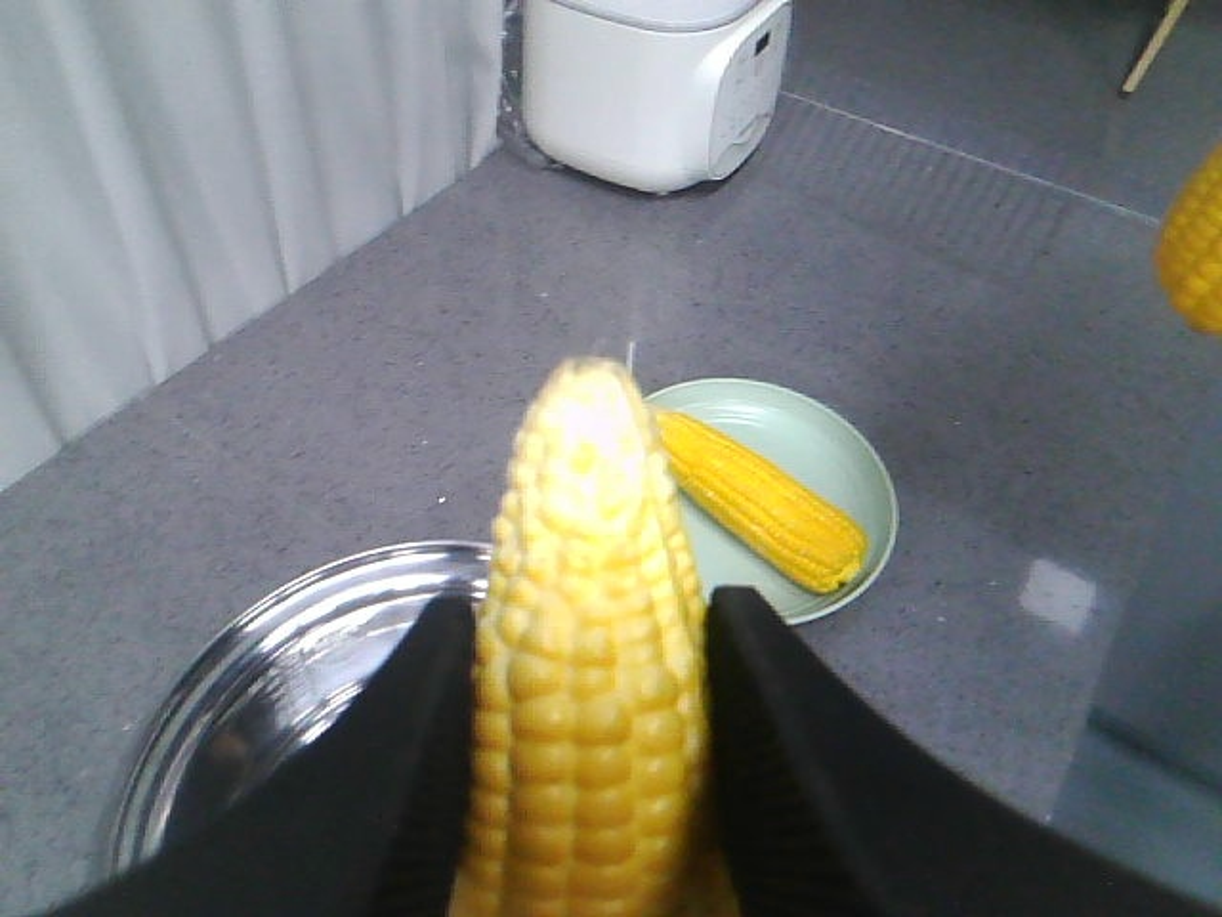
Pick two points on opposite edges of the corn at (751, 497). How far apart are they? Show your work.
True span ≈ 4.9 cm
Endpoints: (730, 530), (774, 465)
Apparent span = √((774 − 730)² + (530 − 465)²) = 78 px
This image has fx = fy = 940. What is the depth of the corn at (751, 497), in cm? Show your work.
Depth = focal length × true span ÷ apparent span = 940 × 4.9 ÷ 78 = 59.1 cm
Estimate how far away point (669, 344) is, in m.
0.73
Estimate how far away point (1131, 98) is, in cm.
98.1
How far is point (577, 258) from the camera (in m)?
0.79
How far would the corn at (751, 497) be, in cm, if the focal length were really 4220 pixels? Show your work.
Depth = focal length × true span ÷ apparent span = 4220 × 4.9 ÷ 78 = 265.1 cm
